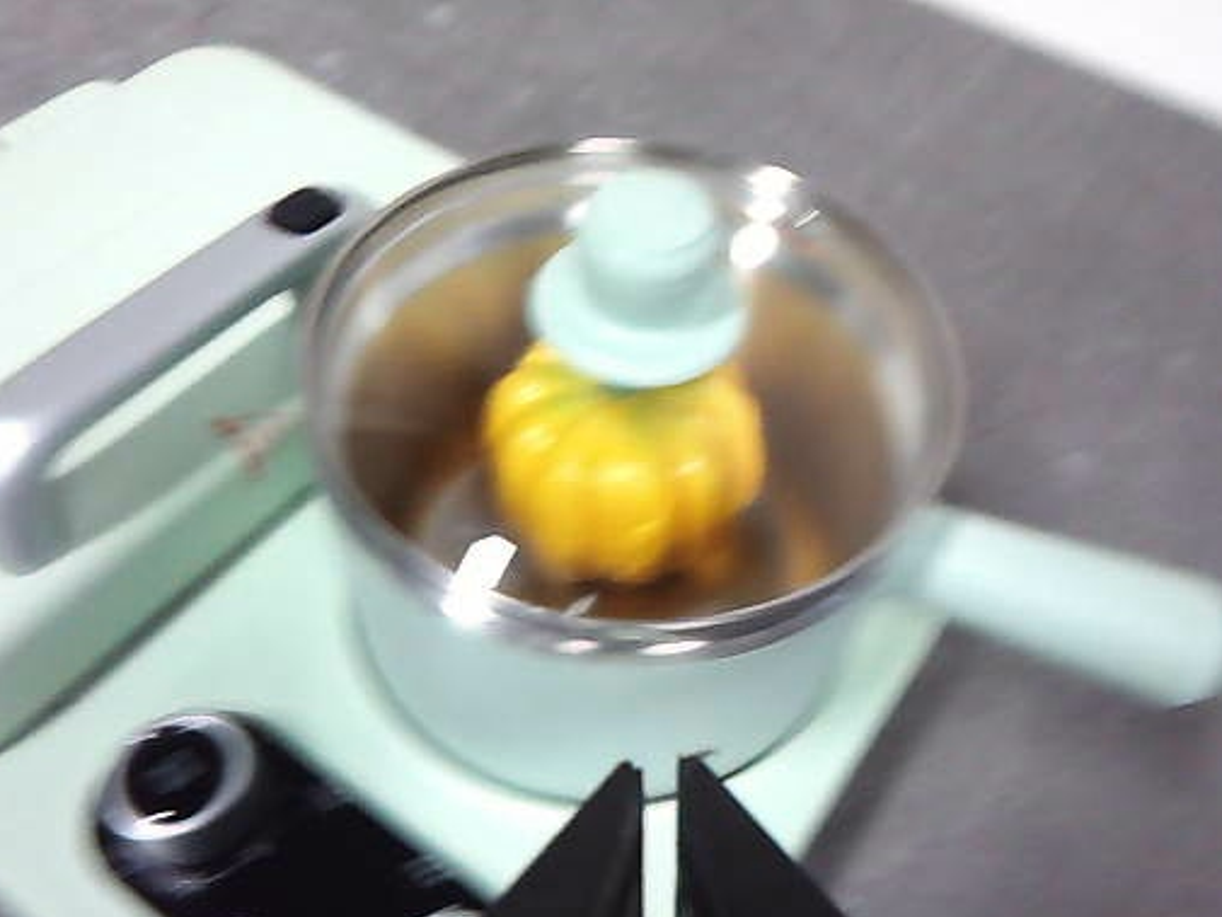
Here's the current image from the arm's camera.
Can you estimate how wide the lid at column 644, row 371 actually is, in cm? 15.4 cm.
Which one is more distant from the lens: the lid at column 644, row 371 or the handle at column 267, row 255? The handle.
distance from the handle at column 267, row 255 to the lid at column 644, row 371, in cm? 12.0 cm.
